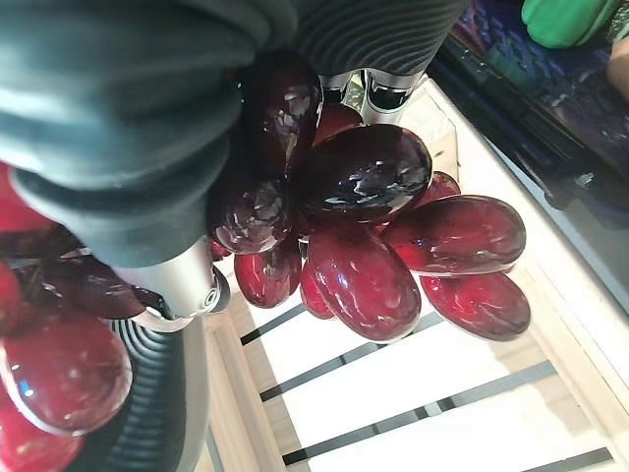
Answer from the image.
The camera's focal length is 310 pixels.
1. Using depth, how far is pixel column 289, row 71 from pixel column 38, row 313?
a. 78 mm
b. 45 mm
a. 78 mm
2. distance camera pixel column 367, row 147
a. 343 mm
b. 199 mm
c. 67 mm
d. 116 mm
c. 67 mm
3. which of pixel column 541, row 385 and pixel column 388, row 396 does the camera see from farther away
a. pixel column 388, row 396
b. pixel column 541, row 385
a. pixel column 388, row 396
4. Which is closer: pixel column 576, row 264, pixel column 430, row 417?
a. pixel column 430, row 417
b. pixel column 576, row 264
b. pixel column 576, row 264
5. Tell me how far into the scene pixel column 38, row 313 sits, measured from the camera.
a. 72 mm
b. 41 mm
a. 72 mm
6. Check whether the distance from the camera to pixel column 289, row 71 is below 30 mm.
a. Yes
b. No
b. No
